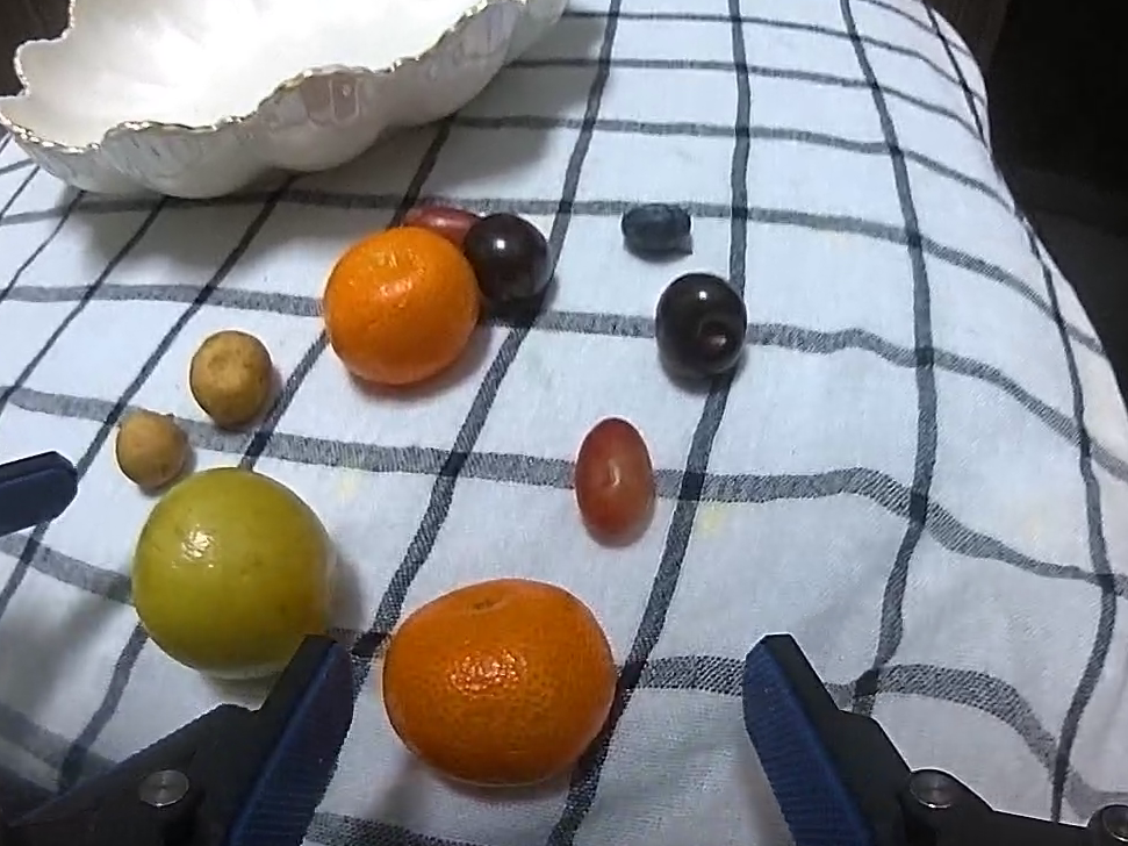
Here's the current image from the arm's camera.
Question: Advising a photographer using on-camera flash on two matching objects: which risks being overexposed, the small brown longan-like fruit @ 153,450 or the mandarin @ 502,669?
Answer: The mandarin

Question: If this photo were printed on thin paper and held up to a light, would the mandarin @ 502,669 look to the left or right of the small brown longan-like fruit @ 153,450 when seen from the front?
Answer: Right

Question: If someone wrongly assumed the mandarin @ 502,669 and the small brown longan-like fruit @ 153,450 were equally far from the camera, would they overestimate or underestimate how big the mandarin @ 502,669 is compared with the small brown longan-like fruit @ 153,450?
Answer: Overestimate

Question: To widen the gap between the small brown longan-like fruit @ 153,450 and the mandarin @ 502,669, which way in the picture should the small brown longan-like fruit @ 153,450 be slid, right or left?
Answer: Left

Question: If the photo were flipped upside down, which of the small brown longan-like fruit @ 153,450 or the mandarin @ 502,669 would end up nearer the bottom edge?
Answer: The small brown longan-like fruit

